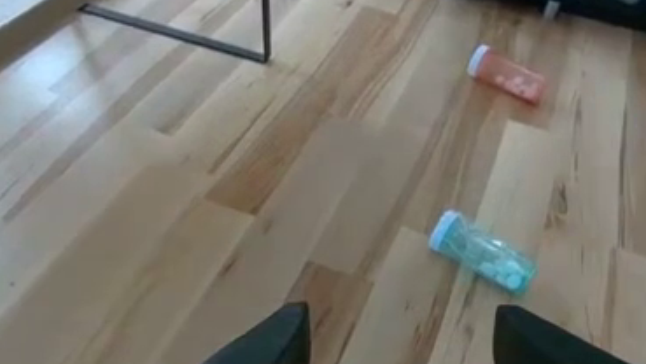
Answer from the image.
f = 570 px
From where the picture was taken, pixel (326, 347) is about 11.8 inches away.
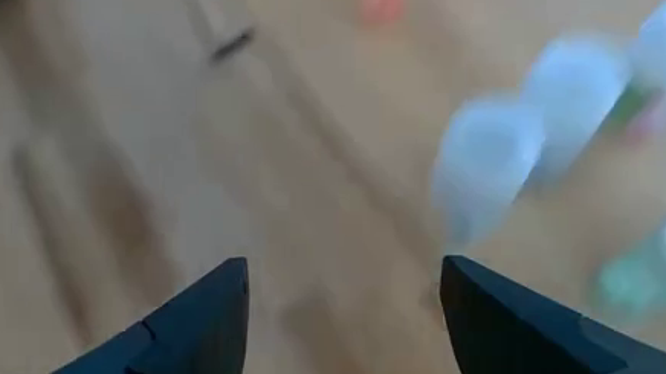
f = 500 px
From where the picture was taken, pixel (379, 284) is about 14.1 inches away.
